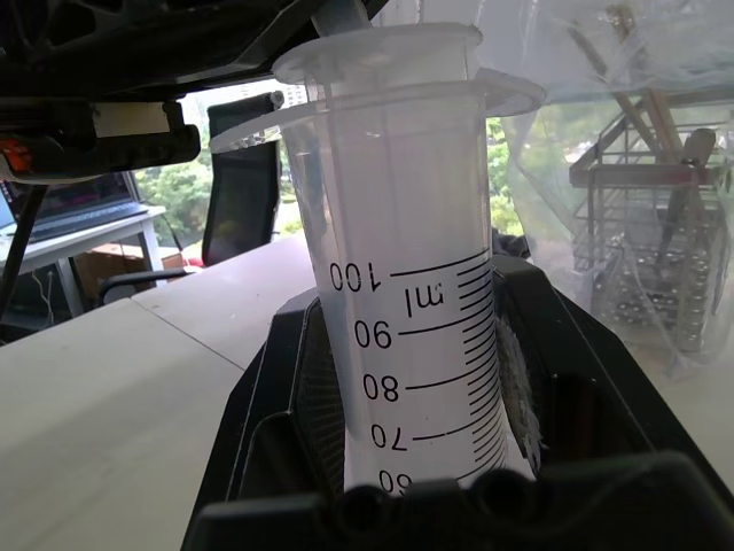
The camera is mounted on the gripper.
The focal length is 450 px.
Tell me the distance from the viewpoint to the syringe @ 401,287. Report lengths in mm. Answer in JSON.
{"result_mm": 75}
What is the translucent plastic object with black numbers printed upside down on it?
A large syringe.
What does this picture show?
A black gripper holds a large translucent syringe with upside-down markings above a pale table, with a chair, a laptop and a plastic-covered wire rack in the background.
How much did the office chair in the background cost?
Can't tell from the photo.
